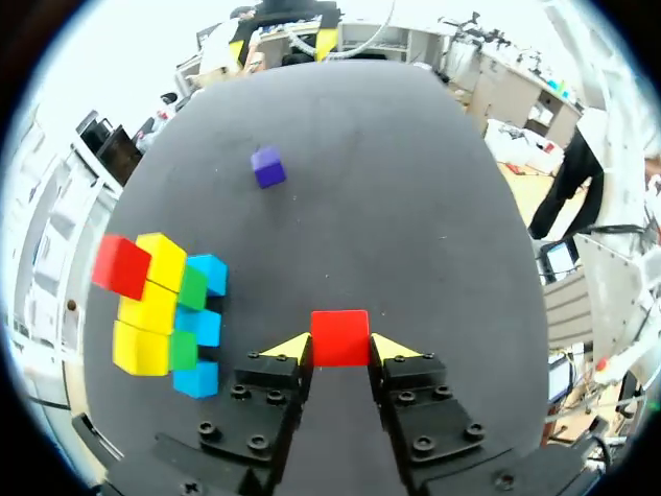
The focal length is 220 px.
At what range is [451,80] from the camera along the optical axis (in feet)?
4.961

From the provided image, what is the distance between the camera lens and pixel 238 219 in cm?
22.6

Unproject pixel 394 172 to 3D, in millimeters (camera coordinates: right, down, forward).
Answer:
(72, -86, 233)

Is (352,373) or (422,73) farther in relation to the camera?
(422,73)

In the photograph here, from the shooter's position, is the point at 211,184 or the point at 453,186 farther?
the point at 211,184

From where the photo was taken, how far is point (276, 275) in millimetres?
195

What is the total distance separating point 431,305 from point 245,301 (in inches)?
6.50

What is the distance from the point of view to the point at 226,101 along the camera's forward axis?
0.384 metres

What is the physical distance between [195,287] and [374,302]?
14.5 cm

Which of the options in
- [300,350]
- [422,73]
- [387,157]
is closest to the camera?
[300,350]

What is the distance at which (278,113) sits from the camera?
0.317m

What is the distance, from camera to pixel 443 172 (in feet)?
0.752

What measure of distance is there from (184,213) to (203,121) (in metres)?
0.263

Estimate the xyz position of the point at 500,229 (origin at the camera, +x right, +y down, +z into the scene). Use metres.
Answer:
(0.189, -0.023, 0.191)

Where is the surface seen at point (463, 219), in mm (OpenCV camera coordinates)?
(139, -31, 200)

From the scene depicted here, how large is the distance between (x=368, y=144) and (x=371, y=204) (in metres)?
0.097

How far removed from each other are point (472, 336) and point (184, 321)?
0.249 metres

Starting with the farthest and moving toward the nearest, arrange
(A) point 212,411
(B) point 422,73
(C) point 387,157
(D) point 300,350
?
(B) point 422,73, (C) point 387,157, (A) point 212,411, (D) point 300,350

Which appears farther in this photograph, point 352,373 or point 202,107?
point 202,107

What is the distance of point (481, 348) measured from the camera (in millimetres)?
146

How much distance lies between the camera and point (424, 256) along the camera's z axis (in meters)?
0.189

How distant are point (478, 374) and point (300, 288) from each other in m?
0.180

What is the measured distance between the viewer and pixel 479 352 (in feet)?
0.475
